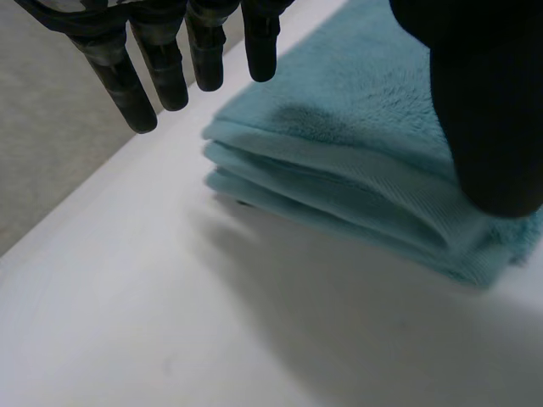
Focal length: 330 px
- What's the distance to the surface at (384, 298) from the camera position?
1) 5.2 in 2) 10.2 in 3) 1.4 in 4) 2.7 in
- 1
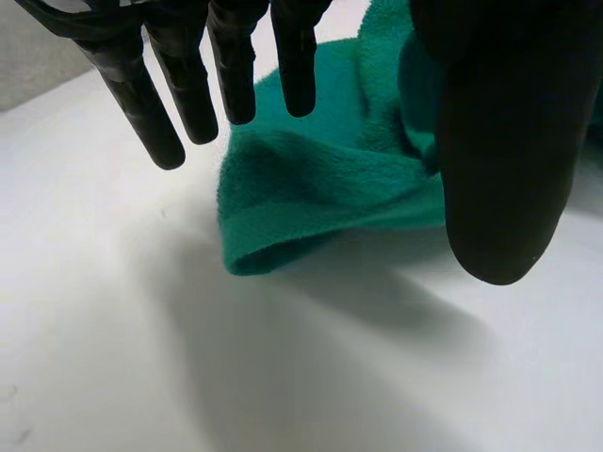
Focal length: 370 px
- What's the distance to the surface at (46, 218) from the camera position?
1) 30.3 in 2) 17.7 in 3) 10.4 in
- 3
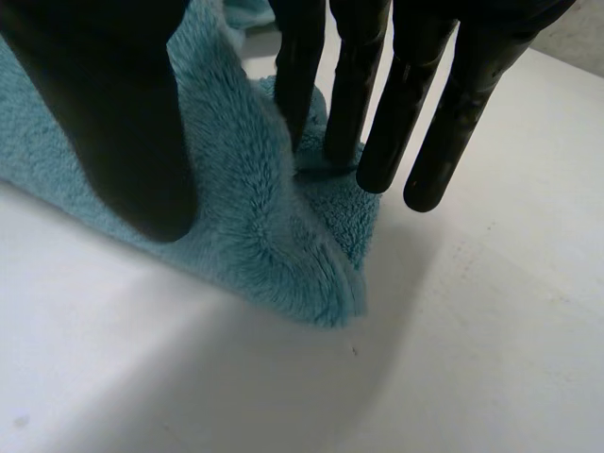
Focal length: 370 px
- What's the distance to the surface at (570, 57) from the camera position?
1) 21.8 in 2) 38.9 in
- 1
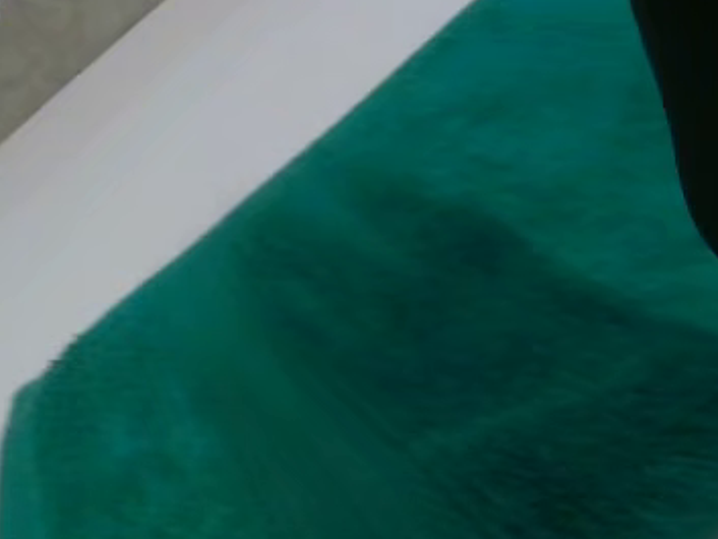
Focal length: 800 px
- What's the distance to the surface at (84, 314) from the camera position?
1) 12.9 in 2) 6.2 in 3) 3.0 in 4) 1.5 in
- 1
